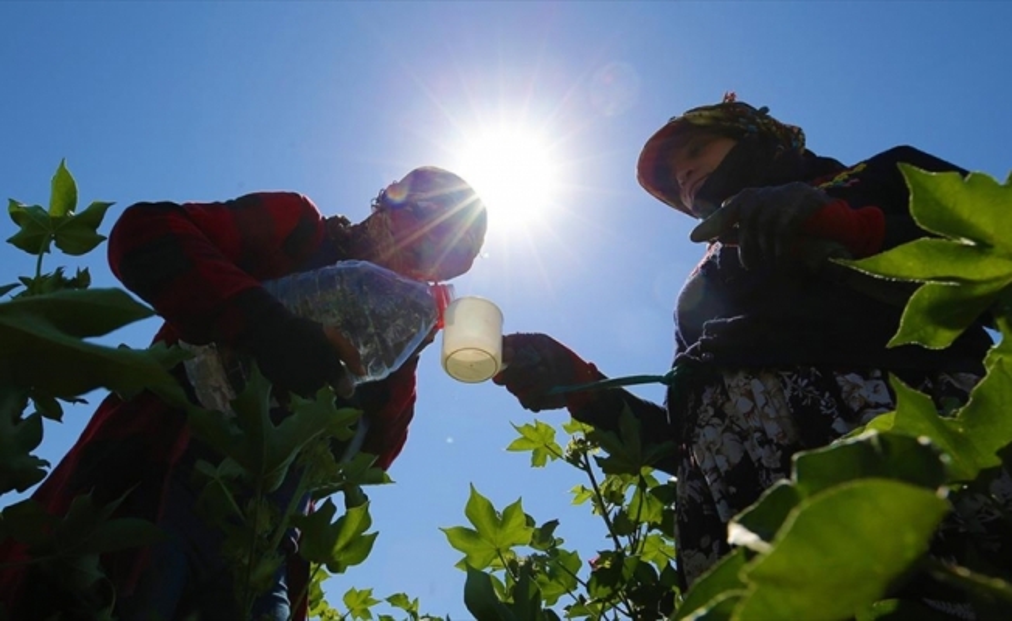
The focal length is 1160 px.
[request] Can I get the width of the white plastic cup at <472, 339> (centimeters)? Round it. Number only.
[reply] 8
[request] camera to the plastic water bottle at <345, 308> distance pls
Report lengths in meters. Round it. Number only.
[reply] 1.34
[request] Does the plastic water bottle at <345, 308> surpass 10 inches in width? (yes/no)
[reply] no
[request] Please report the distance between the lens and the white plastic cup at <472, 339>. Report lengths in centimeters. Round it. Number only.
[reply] 148
